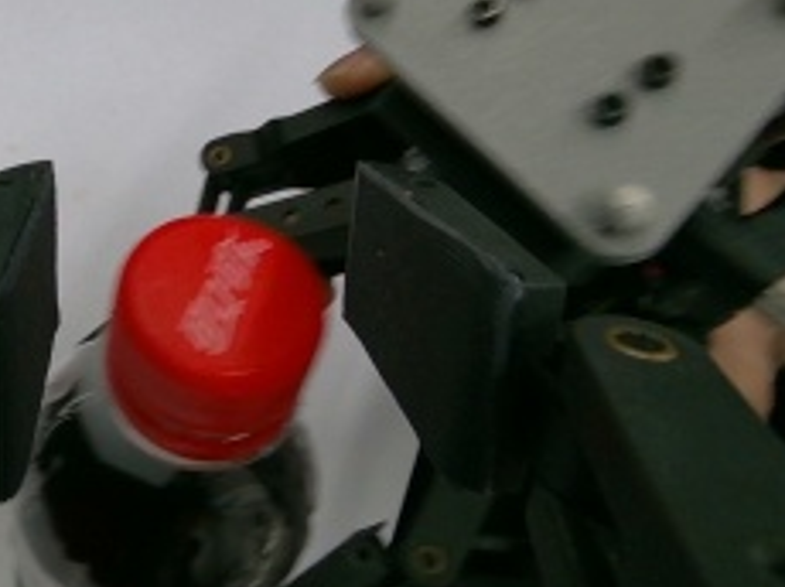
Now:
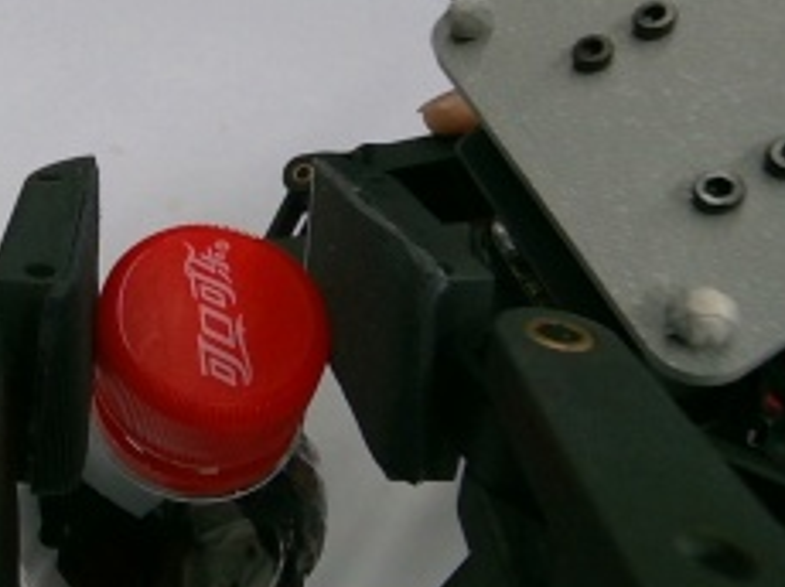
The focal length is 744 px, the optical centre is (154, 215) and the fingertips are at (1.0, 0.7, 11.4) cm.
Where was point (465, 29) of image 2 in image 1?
[376, 4]
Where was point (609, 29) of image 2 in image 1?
out of view
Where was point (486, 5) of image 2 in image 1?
out of view
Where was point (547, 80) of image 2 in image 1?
[454, 38]
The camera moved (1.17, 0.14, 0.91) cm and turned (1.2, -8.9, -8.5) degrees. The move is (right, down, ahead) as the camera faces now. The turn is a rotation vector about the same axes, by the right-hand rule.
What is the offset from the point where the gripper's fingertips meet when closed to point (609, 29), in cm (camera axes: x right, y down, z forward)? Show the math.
Match in image 1: out of view, so can't triangulate
Estimated depth ≈ 9.4 cm
Right of the camera = (x − centre x) × depth ÷ focal length = (609 − 154) × 9.4 ÷ 744 = 5.7 cm
Down from the camera = (y − centre y) × depth ÷ focal length = (29 − 215) × 9.4 ÷ 744 = -2.4 cm
From the fingertips = (right, down, depth) − fingertips = (5.7, -2.4, 9.4) − (1.0, 0.7, 11.4) = (4.7, -3.1, -2.0) cm
Between the fingers? no
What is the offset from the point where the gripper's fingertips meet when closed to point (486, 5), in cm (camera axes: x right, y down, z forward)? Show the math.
Match in image 1: out of view, so can't triangulate
Estimated depth ≈ 9.9 cm
Right of the camera = (x − centre x) × depth ÷ focal length = (486 − 154) × 9.9 ÷ 744 = 4.4 cm
Down from the camera = (y − centre y) × depth ÷ focal length = (5 − 215) × 9.9 ÷ 744 = -2.8 cm
From the fingertips = (right, down, depth) − fingertips = (4.4, -2.8, 9.9) − (1.0, 0.7, 11.4) = (3.4, -3.5, -1.5) cm
Between the fingers? no
